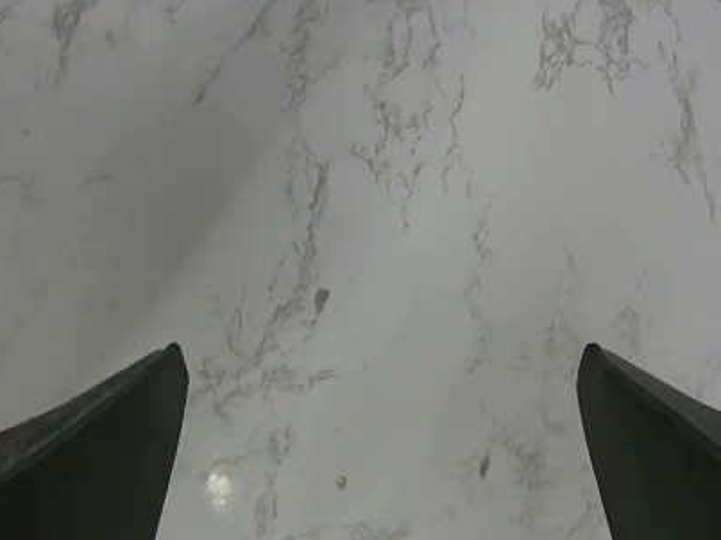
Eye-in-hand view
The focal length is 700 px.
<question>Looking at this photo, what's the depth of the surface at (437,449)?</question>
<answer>around 37.7 centimeters</answer>
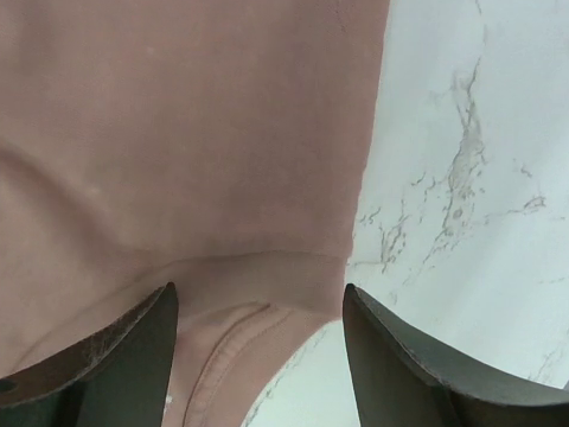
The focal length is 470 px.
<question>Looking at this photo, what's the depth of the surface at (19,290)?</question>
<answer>around 13.6 centimeters</answer>
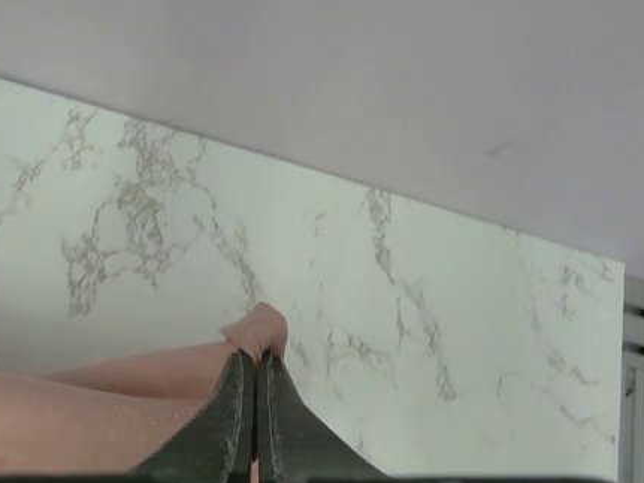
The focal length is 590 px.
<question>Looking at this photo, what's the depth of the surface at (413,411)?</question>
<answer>around 37.0 centimeters</answer>
